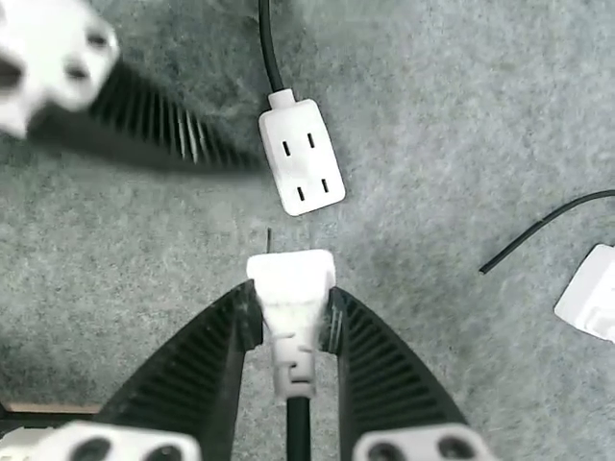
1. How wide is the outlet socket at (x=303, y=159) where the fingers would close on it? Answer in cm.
3.0 cm
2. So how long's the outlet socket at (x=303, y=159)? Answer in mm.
56 mm
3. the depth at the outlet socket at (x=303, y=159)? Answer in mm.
197 mm
